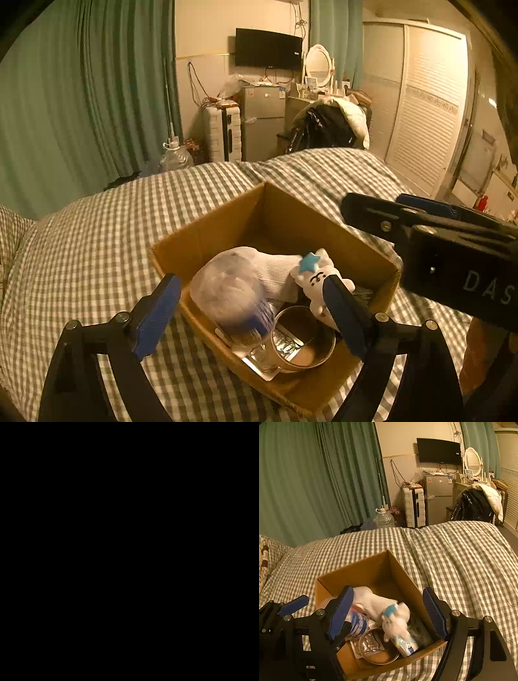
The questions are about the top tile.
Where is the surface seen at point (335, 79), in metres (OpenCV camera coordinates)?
(0.985, -1.687, 1.755)

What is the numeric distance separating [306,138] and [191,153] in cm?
99.2

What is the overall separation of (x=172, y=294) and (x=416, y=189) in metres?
2.493

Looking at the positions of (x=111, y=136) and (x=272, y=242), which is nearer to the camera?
(x=272, y=242)

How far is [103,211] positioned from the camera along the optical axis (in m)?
0.371

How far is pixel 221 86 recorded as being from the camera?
1588mm

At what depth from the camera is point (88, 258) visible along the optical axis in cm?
28.1

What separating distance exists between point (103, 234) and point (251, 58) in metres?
1.972

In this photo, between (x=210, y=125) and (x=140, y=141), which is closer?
(x=210, y=125)

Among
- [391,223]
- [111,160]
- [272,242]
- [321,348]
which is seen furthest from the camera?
[111,160]

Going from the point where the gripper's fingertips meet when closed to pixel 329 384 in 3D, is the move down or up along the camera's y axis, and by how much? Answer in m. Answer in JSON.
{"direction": "down", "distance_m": 0.102}

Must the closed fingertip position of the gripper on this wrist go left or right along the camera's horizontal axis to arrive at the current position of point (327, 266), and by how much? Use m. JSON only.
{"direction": "right", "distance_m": 0.086}

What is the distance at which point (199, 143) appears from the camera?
169.3 centimetres

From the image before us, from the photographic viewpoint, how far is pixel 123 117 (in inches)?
56.79

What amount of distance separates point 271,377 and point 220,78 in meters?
2.081

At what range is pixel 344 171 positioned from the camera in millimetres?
483

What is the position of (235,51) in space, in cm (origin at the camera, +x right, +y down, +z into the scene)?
(-15.2, -159.4, 135.9)

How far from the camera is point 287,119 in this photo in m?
1.735

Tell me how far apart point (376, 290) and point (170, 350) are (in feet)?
0.899

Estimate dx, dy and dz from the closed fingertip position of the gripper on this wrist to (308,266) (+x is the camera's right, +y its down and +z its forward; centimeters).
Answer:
(6.5, 1.5, 8.8)

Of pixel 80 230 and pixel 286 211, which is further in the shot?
pixel 80 230

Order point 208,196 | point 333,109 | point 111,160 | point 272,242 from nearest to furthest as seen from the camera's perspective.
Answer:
1. point 272,242
2. point 208,196
3. point 333,109
4. point 111,160

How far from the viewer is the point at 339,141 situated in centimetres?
104.1

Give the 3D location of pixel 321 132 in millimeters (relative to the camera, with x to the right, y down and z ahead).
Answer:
(417, -535, 1056)

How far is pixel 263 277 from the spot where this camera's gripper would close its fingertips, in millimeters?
106

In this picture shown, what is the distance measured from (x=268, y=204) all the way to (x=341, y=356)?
0.725ft

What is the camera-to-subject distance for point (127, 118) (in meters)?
1.454
